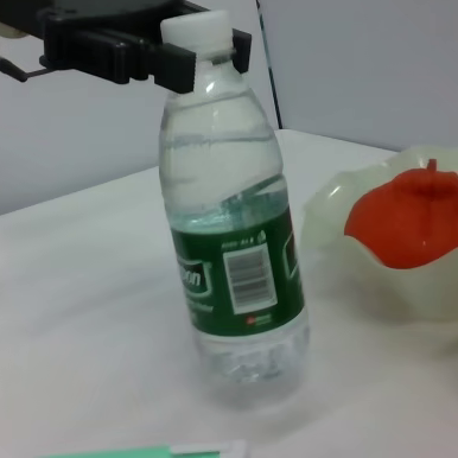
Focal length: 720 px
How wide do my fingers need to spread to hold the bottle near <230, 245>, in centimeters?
Something like 6.0 centimeters.
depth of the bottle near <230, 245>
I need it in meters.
0.341 meters.
